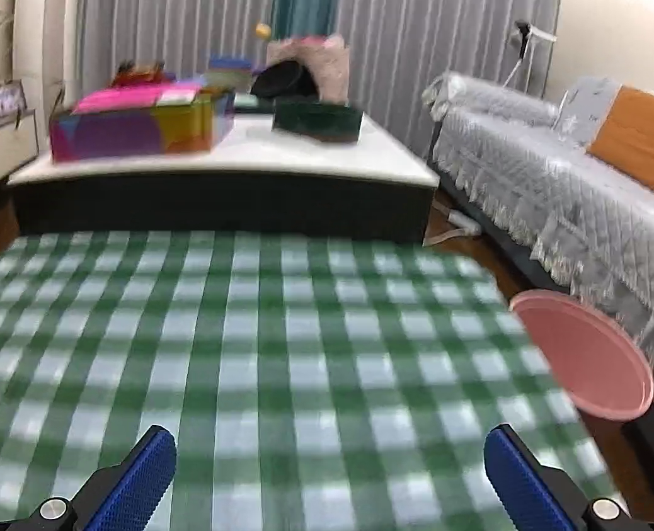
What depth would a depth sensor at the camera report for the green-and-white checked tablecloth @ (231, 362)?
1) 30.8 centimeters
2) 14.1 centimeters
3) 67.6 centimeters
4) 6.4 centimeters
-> 1) 30.8 centimeters
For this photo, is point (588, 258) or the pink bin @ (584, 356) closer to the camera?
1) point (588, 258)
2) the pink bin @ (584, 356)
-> 2) the pink bin @ (584, 356)
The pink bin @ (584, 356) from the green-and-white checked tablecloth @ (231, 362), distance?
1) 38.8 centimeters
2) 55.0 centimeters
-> 2) 55.0 centimeters
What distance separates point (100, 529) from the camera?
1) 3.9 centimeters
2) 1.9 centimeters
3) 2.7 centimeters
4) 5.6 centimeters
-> 4) 5.6 centimeters
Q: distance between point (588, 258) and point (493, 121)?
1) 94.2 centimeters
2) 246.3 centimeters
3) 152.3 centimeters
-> 1) 94.2 centimeters
